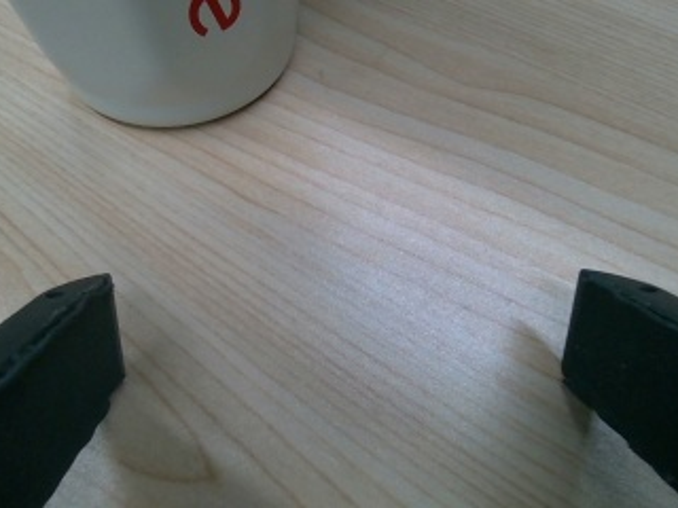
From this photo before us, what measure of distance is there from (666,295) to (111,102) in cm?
12.1

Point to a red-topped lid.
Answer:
(162, 53)

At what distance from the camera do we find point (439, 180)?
0.12m

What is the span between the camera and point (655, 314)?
68 mm

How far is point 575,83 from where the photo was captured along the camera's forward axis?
0.14 meters

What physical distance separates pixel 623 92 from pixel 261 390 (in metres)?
0.13

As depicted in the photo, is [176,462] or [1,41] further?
[1,41]

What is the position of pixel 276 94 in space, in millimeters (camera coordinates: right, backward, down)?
(-18, -130, -45)

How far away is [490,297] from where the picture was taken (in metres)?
0.11

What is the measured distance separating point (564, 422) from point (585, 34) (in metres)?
0.12

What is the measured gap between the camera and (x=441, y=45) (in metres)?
0.14

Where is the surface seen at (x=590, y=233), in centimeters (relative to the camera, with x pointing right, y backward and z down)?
(6.0, -11.6, -0.5)

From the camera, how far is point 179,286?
0.10 meters

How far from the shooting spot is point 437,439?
0.09 metres

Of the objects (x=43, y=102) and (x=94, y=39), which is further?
(x=43, y=102)

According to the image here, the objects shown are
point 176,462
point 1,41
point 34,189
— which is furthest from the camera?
point 1,41

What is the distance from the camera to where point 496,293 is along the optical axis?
107 millimetres

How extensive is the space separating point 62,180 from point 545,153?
0.13 meters
